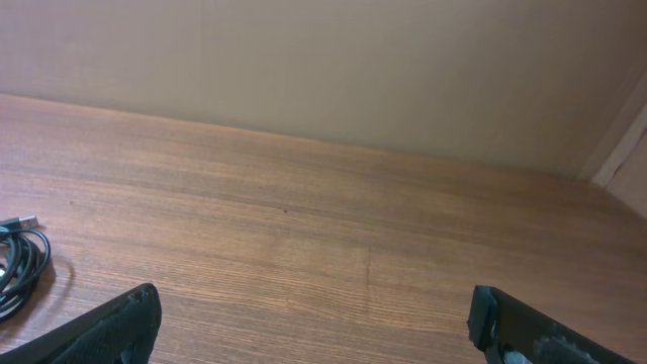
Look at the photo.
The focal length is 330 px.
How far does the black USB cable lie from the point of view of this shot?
268 millimetres
